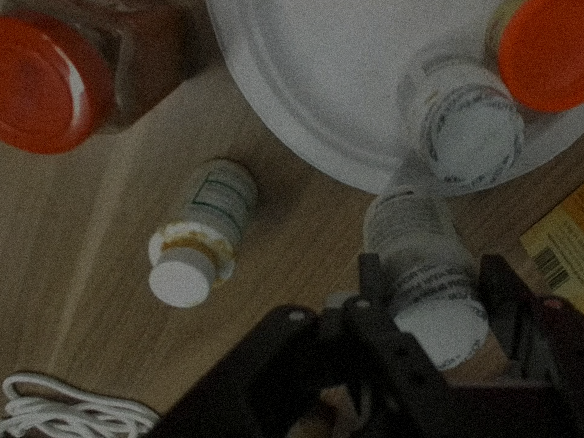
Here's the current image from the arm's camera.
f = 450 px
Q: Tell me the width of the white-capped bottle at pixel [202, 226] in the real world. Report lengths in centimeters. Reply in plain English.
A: Side to side, the width of the white-capped bottle at pixel [202, 226] is about 3.5 cm.
